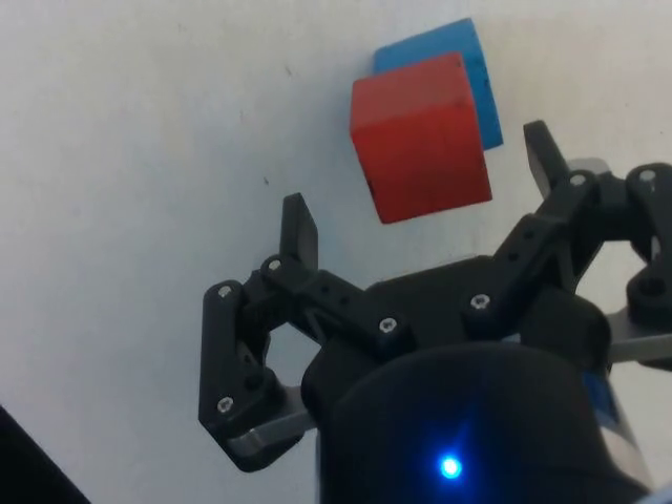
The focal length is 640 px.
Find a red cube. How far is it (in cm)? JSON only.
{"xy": [414, 123], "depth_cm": 24.6}
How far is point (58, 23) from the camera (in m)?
0.33
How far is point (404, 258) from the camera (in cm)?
41.5
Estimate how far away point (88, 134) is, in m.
0.37
